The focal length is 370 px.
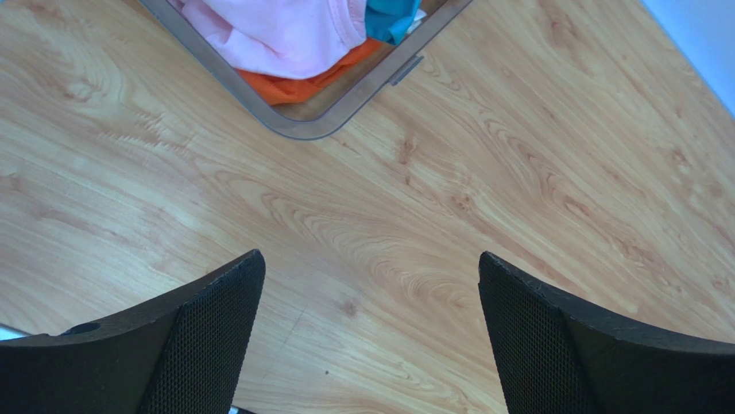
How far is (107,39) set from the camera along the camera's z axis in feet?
0.936

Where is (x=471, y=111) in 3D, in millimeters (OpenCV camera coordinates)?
(112, -113, 424)

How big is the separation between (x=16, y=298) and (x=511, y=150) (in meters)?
0.479

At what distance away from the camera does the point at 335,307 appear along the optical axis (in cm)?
35.5

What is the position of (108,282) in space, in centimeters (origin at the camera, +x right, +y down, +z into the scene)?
(-20.3, 5.5, 28.4)

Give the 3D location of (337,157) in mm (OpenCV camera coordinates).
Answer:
(-34, -51, 359)

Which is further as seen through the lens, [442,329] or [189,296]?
[442,329]

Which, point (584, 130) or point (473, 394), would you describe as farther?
point (584, 130)

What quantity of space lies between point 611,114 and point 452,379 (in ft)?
1.389

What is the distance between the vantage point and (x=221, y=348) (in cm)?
10.7

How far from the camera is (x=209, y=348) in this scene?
0.323ft

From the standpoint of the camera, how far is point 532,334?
0.323ft

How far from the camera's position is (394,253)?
0.382m

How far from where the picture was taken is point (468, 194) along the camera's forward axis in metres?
0.421

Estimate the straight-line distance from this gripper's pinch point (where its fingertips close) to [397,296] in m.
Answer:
0.245

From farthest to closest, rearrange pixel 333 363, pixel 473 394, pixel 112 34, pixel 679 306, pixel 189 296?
pixel 679 306, pixel 473 394, pixel 333 363, pixel 112 34, pixel 189 296

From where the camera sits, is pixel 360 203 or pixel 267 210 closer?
pixel 267 210

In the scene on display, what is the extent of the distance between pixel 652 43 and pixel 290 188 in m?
0.598

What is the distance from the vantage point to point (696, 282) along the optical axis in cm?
60.0

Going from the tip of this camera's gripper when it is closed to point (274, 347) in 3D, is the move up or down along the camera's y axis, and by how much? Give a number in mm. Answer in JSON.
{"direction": "down", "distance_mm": 103}

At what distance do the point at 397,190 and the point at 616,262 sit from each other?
359 mm

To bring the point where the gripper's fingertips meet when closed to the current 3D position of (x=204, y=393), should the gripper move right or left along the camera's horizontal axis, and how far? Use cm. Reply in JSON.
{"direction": "left", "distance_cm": 4.3}

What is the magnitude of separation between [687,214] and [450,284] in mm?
467

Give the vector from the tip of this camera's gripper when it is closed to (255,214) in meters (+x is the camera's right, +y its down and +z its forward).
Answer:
(-0.102, -0.015, 0.179)

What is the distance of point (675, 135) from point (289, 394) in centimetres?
67.2

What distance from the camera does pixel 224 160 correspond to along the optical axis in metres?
0.318

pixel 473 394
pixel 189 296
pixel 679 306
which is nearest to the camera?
pixel 189 296
